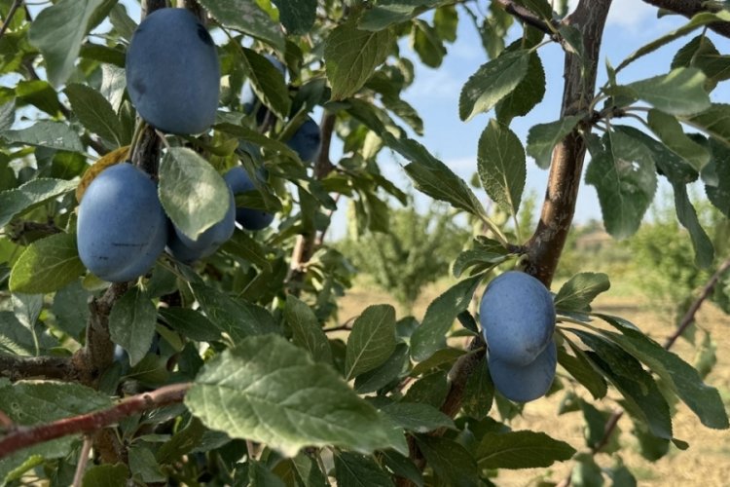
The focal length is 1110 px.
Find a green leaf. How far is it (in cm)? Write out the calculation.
Pixel: (284, 399)
Endpoints: (199, 376), (389, 430)
Size in pixels = sqrt((389 - 199)^2 + (430 - 376)^2) = 198 px
Physical size ≈ 6.1 cm
Distance from the camera = focal length * physical size / size in pixels = 1110 * 6.1 / 198 = 34.2 cm
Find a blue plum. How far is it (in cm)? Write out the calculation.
Pixel: (173, 72)
Endpoints: (163, 9), (184, 133)
Size in pixels = sqrt((184 - 163)^2 + (133 - 9)^2) = 126 px
Physical size ≈ 4.8 cm
Distance from the camera = focal length * physical size / size in pixels = 1110 * 4.8 / 126 = 42.3 cm
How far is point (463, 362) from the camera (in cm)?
55.8
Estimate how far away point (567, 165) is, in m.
0.509
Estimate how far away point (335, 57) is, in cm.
50.5
